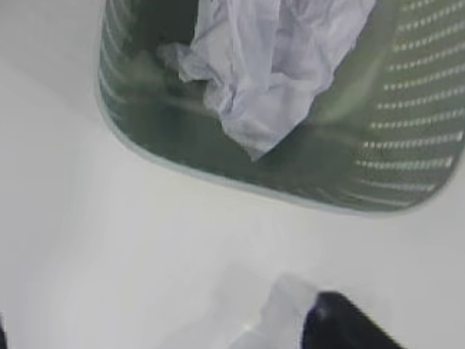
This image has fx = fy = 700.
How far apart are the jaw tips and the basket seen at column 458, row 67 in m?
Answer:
It's 0.229 m.
